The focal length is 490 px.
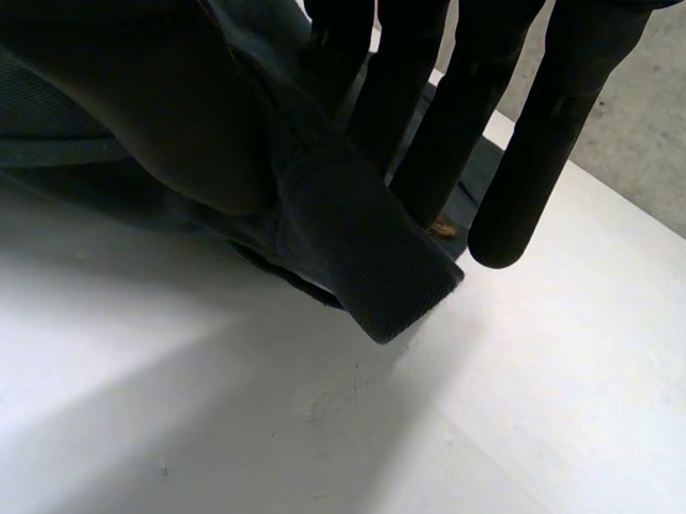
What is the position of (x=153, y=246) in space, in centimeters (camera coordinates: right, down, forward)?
(-7.8, -0.4, 20.2)

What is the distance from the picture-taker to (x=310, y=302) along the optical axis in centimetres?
21.6

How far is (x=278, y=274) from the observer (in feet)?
0.713

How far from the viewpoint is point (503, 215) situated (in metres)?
0.124

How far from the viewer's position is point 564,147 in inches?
4.62

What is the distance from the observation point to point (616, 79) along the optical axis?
1.866 feet

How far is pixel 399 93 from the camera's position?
139 mm

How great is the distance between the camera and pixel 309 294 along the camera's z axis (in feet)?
0.711

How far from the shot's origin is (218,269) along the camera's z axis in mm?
208
